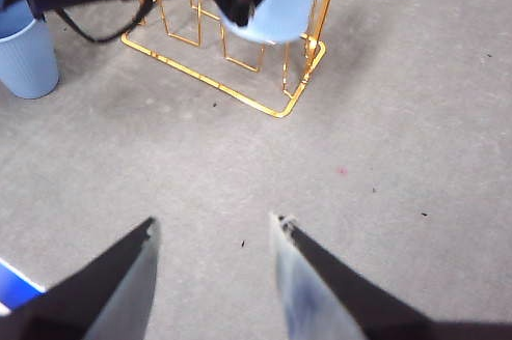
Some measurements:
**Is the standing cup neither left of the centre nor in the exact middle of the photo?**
no

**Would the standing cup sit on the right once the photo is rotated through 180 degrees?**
yes

